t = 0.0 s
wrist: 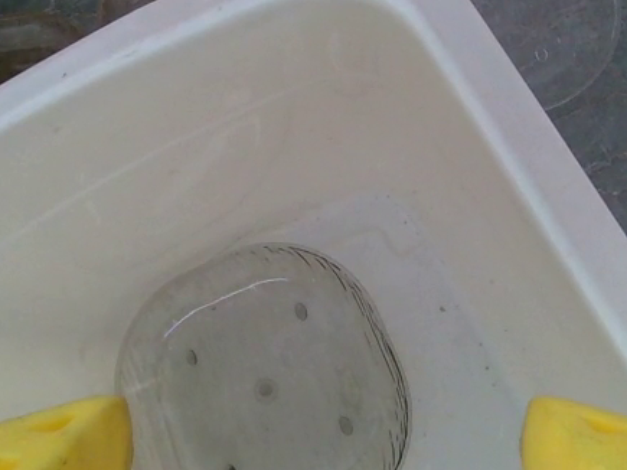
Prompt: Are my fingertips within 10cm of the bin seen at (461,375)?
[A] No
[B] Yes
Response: [A]

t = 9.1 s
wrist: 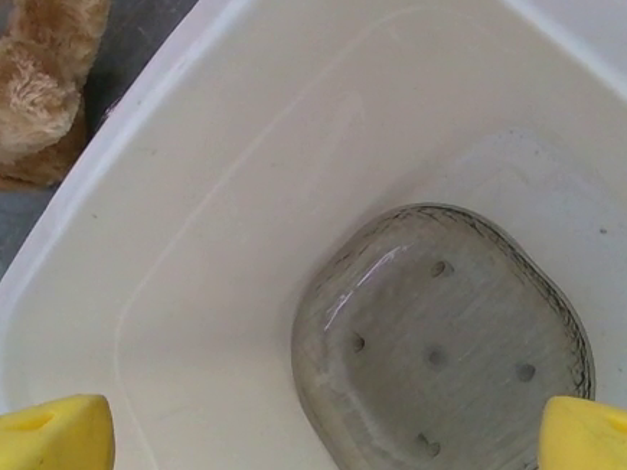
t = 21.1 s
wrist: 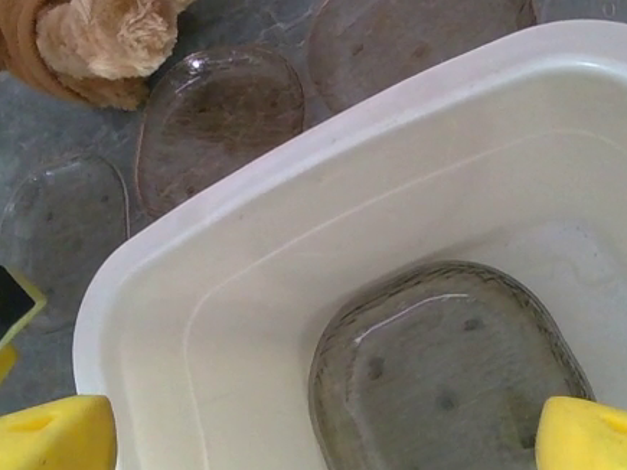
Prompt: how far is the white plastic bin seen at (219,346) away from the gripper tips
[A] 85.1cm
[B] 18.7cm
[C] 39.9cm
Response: [B]

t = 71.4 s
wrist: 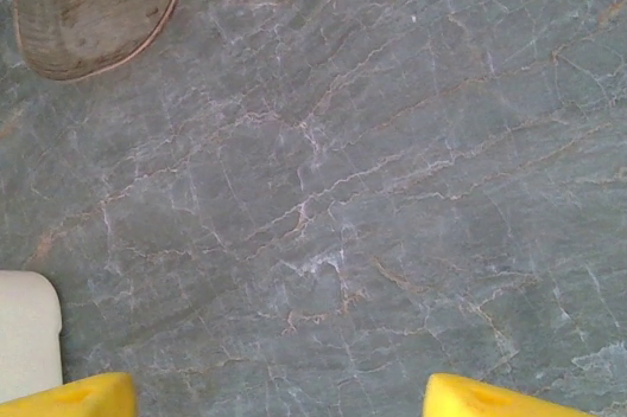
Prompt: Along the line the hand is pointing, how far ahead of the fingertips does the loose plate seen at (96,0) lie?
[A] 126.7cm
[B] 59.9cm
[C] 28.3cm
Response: [C]

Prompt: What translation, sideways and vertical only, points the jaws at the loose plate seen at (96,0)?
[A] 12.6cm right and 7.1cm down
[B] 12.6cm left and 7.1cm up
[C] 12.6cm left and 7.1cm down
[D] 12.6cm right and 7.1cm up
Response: [B]

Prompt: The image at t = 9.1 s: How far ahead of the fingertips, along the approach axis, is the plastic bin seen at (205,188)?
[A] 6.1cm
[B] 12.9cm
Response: [B]

